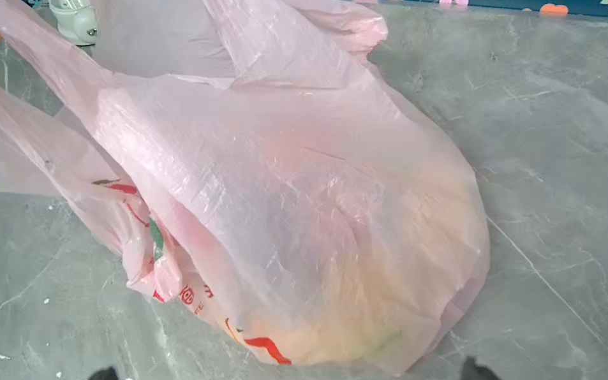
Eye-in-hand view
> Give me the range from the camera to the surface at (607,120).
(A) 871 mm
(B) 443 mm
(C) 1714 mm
B
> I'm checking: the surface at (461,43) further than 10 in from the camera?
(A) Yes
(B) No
A
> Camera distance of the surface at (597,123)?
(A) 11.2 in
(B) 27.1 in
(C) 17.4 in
C
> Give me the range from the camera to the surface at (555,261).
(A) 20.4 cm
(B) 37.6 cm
B
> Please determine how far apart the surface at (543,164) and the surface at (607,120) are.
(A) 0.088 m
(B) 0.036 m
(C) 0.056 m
A
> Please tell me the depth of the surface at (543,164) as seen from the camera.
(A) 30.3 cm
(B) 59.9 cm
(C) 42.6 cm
C
